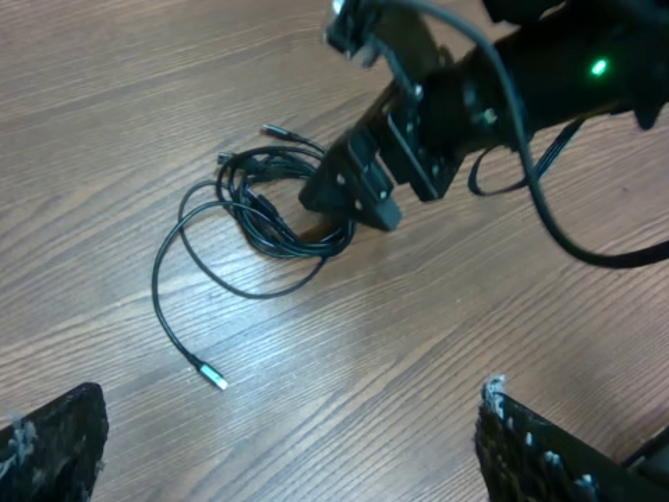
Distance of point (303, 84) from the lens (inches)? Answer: about 20.5in
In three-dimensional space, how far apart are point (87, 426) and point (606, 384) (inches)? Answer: about 22.6in
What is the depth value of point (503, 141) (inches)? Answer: about 10.6in
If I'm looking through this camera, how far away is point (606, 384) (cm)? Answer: about 52.5cm
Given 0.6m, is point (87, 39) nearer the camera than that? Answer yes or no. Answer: yes
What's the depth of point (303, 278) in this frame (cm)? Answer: about 45.9cm
